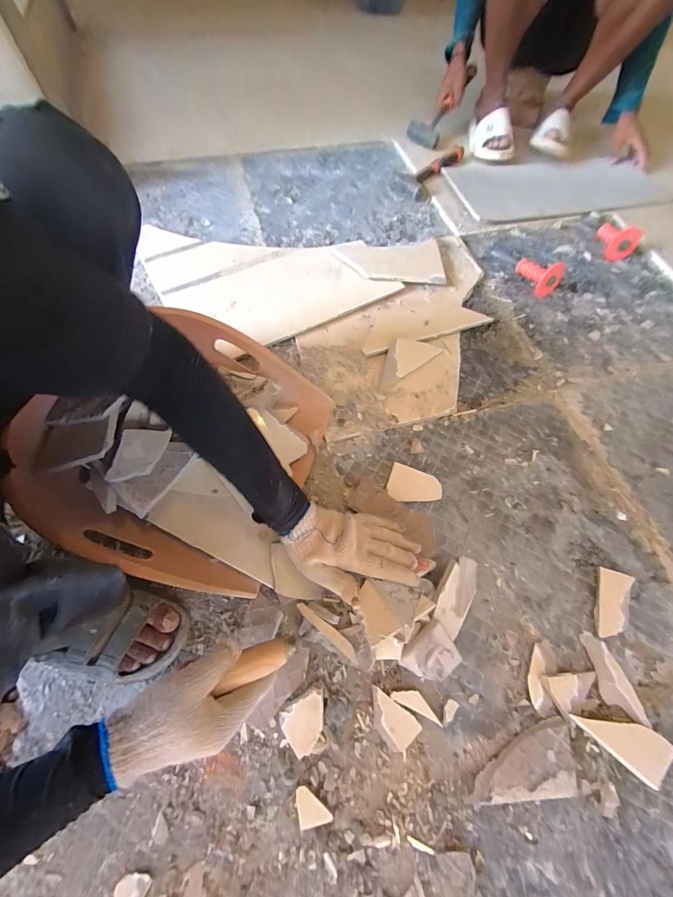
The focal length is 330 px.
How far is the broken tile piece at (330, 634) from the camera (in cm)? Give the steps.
Edges: (297, 603), (357, 661)
Actual size: about 10.4 cm
Apparent size = sqrt((357 - 297)^2 + (661 - 603)^2) = 83 px
Distance from the camera = focal length * actual size / apparent size = 330 * 10.4 / 83 = 41.3 cm
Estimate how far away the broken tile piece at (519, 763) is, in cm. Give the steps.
Edges: (475, 779), (577, 779)
Actual size: about 13.1 cm
Apparent size = 577 - 475 = 102 px
Distance from the camera = focal length * actual size / apparent size = 330 * 13.1 / 102 = 42.4 cm
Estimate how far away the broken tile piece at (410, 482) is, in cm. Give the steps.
Edges: (388, 478), (442, 496)
Actual size: about 9.8 cm
Apparent size = sqrt((442 - 388)^2 + (496 - 478)^2) = 57 px
Distance from the camera = focal length * actual size / apparent size = 330 * 9.8 / 57 = 56.7 cm
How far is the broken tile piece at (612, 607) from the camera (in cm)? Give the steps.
Edges: (615, 570), (602, 639)
Actual size: about 10.7 cm
Apparent size = sqrt((615 - 602)^2 + (639 - 570)^2) = 70 px
Distance from the camera = focal length * actual size / apparent size = 330 * 10.7 / 70 = 50.4 cm
